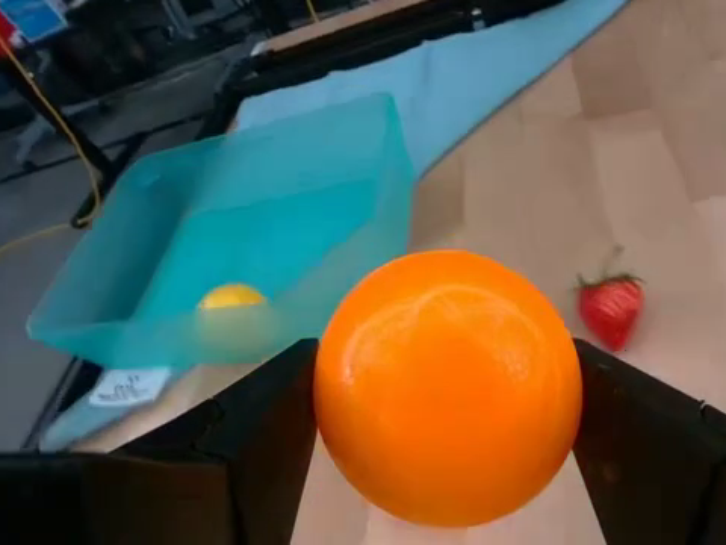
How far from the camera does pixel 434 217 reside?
35.4 centimetres

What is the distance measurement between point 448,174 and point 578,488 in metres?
0.243

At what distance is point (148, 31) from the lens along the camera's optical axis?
3294mm

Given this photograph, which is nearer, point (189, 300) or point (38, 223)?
point (189, 300)

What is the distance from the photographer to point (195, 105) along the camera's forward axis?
9.725ft

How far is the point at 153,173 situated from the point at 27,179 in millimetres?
3548

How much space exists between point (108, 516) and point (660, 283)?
10.89 inches

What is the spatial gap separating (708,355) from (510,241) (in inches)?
5.09

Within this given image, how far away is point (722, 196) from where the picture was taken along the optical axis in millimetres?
268

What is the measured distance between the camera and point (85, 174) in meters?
2.983

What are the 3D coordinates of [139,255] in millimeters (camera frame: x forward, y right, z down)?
(430, -189, -15)

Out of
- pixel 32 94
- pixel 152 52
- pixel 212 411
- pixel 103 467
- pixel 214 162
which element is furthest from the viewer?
pixel 152 52

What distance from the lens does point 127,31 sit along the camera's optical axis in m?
3.314

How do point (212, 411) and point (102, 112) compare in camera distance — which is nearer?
point (212, 411)

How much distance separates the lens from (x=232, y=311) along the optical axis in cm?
28.1

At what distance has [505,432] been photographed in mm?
78

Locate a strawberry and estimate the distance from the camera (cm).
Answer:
(610, 309), 22.7 cm

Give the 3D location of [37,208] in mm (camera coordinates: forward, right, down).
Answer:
(2962, -1879, -371)
